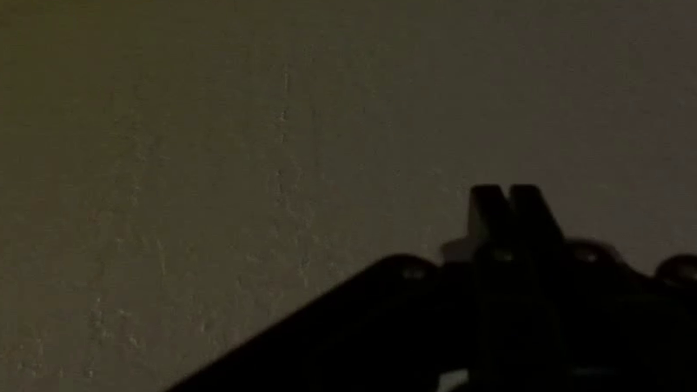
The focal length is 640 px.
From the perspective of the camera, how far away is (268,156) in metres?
0.357

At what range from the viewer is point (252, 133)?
0.376m

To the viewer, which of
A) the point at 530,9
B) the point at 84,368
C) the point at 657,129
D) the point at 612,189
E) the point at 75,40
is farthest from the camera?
the point at 75,40

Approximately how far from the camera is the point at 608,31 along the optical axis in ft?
1.290

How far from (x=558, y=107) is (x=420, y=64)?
0.321 ft

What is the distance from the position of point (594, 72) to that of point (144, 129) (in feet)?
0.893

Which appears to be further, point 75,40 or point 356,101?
point 75,40

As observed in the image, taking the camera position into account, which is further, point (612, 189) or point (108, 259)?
point (108, 259)

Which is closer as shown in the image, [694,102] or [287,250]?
[287,250]

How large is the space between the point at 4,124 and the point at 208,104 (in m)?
0.137

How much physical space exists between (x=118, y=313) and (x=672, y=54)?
1.085 ft

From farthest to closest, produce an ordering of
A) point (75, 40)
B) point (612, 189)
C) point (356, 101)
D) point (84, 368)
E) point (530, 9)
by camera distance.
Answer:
point (75, 40) > point (530, 9) > point (356, 101) > point (612, 189) > point (84, 368)

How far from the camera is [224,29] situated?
19.10 inches

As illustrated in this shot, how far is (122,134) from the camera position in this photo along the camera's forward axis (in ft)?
1.312

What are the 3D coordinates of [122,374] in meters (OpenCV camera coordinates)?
(-0.089, 0.071, 0.263)

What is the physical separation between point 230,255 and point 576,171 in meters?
0.170

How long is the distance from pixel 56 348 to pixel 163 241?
2.59 inches

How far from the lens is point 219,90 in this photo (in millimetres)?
419

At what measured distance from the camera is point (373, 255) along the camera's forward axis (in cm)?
28.6

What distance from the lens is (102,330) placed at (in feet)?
0.928

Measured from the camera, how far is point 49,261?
0.324 meters

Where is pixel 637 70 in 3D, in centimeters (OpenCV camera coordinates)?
(16.8, -7.3, 35.7)

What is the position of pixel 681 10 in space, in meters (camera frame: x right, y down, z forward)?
(0.218, -0.121, 0.399)
